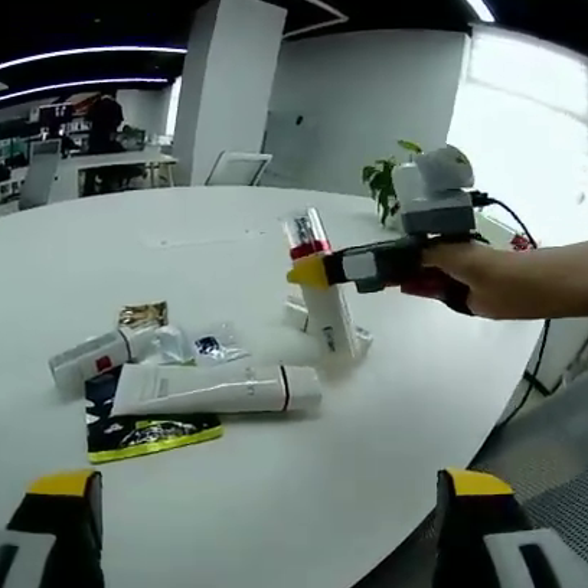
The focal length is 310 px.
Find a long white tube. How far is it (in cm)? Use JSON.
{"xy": [212, 389], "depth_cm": 25.9}
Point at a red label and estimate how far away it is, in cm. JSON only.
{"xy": [101, 361], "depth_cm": 26.3}
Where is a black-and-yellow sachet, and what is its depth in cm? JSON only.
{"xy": [147, 433], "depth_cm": 23.6}
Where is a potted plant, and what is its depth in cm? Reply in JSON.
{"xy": [385, 180], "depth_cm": 91.6}
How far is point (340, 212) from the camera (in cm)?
104.6
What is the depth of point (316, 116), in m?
2.697
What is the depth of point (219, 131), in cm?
240.9
